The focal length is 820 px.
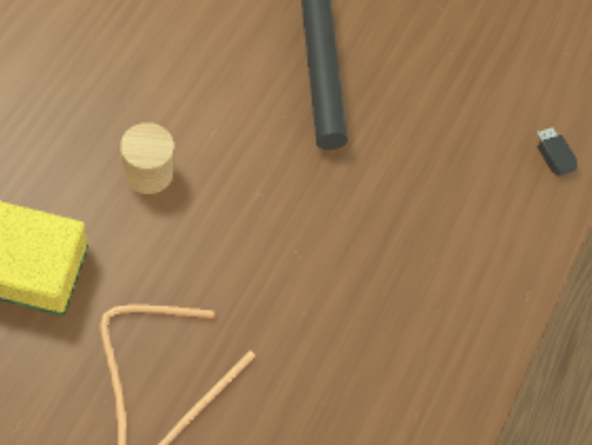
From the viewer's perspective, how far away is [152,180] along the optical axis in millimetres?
608

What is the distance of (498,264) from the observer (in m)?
0.64

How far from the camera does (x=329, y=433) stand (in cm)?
56.2

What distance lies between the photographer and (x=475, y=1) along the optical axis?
2.478 ft

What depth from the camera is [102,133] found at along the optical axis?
0.64m

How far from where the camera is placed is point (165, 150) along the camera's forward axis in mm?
601

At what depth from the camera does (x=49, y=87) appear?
656mm

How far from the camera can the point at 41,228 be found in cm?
55.8

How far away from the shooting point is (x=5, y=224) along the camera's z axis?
55.6cm
